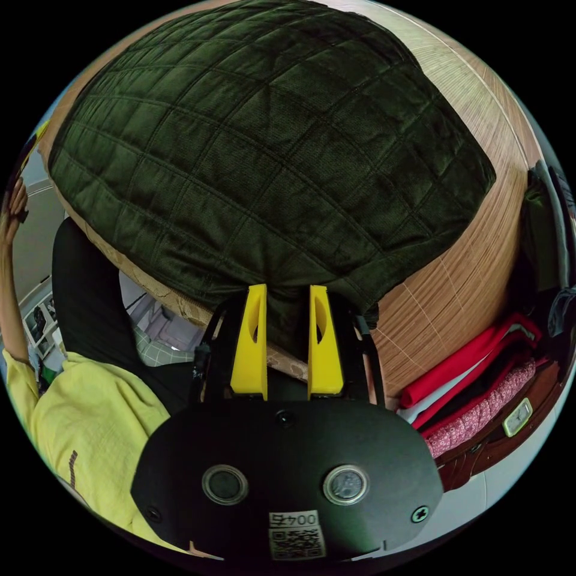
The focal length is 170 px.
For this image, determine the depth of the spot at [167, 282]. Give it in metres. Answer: Somewhere near 0.151 m.
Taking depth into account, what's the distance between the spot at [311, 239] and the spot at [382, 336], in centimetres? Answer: Estimated: 22.4 cm.
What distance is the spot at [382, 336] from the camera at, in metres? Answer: It's roughly 0.260 m from the lens.
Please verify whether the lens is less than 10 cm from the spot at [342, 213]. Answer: No
